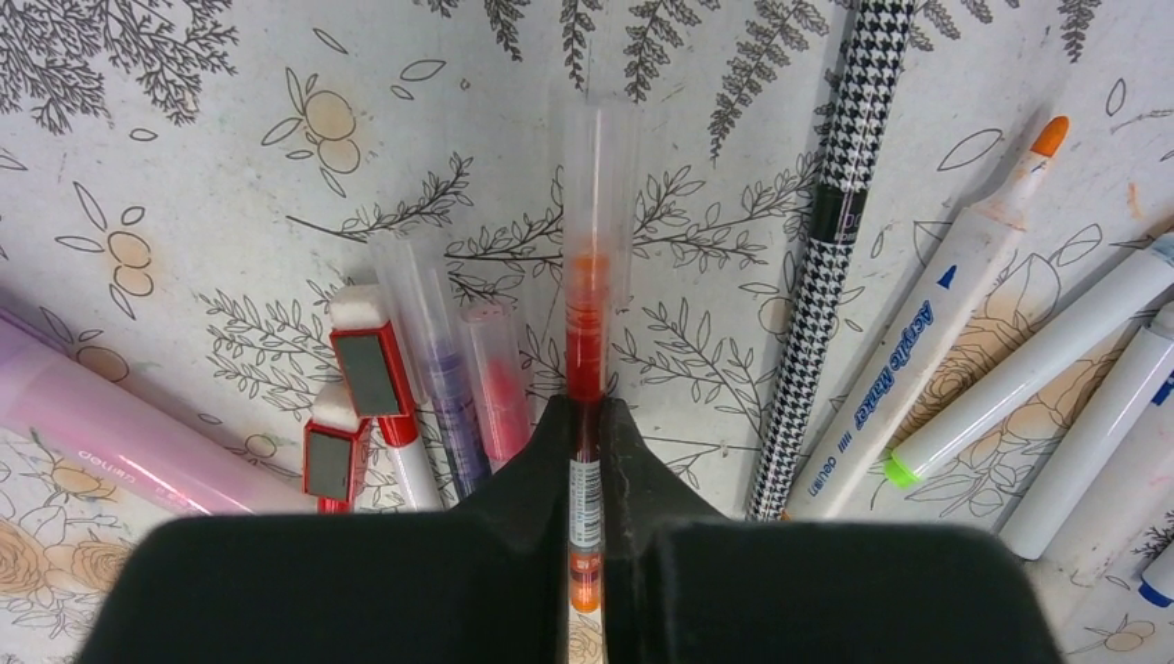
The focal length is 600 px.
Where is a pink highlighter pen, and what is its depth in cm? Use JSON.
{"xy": [62, 407], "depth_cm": 14.0}
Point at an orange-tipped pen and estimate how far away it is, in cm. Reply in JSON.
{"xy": [1050, 141], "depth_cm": 11.0}
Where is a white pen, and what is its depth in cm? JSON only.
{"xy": [976, 249], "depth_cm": 11.8}
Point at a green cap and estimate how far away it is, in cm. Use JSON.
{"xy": [899, 473], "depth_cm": 14.9}
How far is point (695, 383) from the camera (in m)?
0.147
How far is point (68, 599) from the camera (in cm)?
19.8
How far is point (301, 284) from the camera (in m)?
0.139
